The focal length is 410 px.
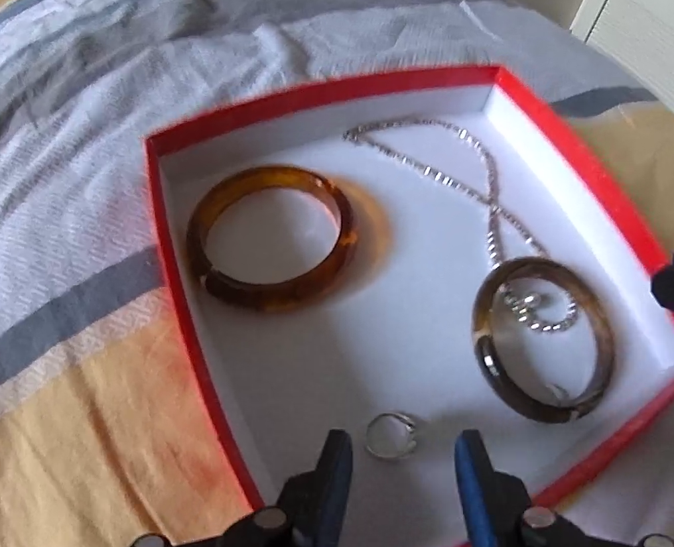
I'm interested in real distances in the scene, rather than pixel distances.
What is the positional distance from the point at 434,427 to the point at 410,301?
2.17 inches

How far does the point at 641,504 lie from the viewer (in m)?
0.112

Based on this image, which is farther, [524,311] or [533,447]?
[524,311]

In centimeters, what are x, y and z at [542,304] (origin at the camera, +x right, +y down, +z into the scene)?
(9.7, 1.3, 17.5)

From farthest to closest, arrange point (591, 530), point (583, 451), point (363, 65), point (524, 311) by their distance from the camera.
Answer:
point (363, 65) → point (524, 311) → point (583, 451) → point (591, 530)

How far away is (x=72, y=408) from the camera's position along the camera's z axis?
0.135 meters

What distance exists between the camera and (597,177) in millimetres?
179

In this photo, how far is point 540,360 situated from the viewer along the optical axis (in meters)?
0.161

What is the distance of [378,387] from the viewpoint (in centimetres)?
15.3

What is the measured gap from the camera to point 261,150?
0.206 metres

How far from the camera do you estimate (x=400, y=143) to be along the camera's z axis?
0.731 feet

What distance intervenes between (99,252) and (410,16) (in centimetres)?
32.3

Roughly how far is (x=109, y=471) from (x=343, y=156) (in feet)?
0.606

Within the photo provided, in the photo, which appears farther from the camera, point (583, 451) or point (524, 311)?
point (524, 311)

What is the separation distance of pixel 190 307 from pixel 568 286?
0.168 metres

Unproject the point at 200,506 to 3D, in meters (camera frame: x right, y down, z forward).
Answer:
(-0.052, 0.080, 0.123)

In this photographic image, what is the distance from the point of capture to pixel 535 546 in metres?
0.060
